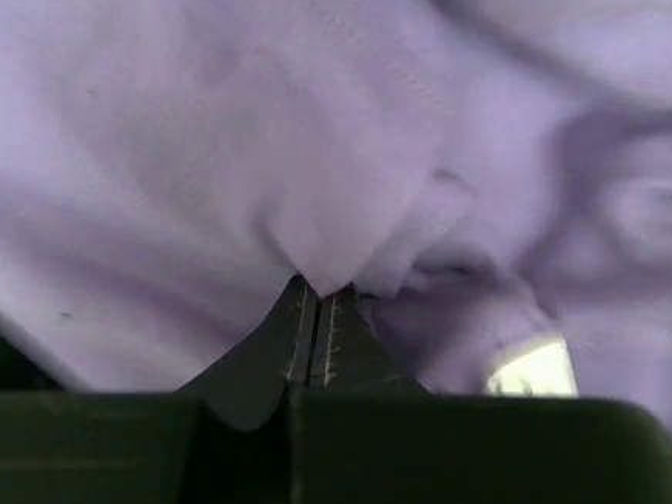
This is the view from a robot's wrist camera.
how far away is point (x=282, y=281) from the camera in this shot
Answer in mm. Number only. 140
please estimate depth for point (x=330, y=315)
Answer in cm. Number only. 11.6
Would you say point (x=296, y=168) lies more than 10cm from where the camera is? Yep.
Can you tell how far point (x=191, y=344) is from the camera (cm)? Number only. 15.1
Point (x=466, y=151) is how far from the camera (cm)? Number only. 12.8
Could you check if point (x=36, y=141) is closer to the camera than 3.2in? Nope.
